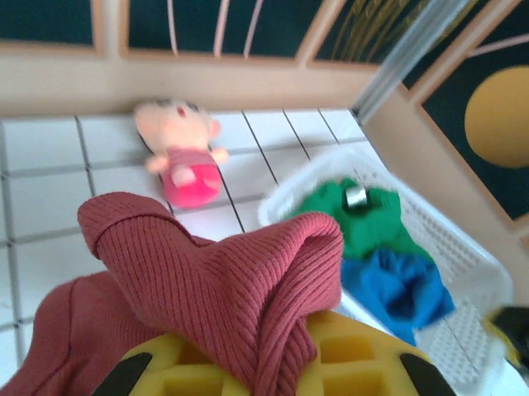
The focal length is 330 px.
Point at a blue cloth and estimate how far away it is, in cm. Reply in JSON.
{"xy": [399, 286], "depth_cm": 43.9}
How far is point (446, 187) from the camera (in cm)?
71.0
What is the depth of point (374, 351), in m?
0.064
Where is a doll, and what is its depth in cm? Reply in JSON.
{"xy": [177, 129], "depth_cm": 47.1}
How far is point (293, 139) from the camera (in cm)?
68.0
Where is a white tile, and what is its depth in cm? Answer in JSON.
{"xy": [37, 143], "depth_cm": 47.4}
